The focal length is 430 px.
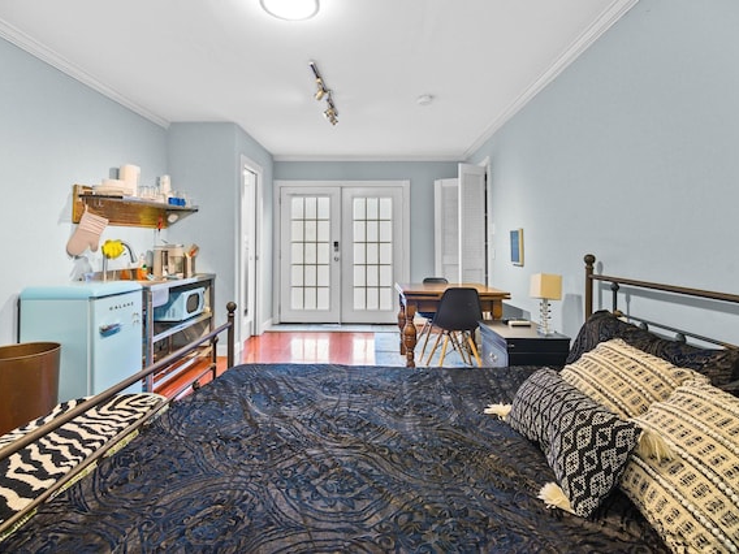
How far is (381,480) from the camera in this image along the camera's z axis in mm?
1136

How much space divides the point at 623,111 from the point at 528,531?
2.19 metres

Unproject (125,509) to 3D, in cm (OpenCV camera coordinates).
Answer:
(-57, 54, 100)

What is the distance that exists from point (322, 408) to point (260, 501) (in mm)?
618

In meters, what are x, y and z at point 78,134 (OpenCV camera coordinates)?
(-2.26, -1.11, 3.32)

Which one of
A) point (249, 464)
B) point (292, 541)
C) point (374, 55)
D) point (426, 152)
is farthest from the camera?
point (426, 152)

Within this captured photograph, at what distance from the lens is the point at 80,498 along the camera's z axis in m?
1.04

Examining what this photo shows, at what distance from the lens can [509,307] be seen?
4.35 metres

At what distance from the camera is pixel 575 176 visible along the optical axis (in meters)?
2.81

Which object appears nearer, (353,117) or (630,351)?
(630,351)

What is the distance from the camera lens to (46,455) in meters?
1.69

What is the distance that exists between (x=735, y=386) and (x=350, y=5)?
95.3 inches

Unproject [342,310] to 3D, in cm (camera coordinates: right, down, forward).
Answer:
(-40, 50, 643)

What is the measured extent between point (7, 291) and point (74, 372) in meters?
0.65

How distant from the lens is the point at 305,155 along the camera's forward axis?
20.2 feet

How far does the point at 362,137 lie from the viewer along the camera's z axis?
516 cm

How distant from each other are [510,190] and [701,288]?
2.64 m

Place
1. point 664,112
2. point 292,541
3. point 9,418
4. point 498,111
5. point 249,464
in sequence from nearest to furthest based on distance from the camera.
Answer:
point 292,541, point 249,464, point 664,112, point 9,418, point 498,111

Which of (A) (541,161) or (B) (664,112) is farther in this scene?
(A) (541,161)

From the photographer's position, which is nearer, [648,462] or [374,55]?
[648,462]

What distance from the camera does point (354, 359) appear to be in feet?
14.9

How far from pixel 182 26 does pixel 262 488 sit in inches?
105

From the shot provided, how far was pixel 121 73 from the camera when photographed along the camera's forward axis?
10.9 feet
